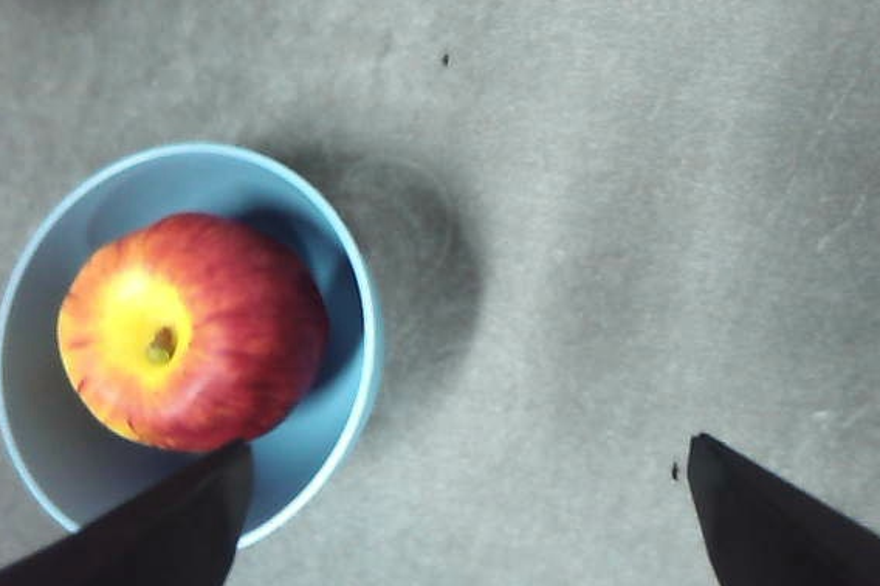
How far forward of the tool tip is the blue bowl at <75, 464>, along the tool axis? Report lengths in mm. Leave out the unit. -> 74
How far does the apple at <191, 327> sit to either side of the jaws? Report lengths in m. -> left by 0.077
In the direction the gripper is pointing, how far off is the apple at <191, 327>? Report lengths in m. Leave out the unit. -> 0.070
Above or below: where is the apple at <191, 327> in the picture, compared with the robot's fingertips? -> above
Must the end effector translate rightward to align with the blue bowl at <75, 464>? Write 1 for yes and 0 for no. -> 0
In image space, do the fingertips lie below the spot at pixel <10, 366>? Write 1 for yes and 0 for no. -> 1
